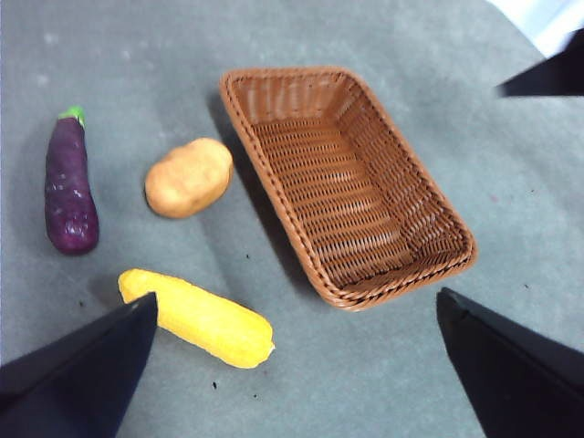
If every pixel's y is replaced by the image height minus y, which side of the yellow corn does the long dark purple eggplant land on, right or left?
=> left
Suppose an object were set at the exact midpoint of the long dark purple eggplant and the yellow corn. Would it show up right of the long dark purple eggplant in the image?
=> yes
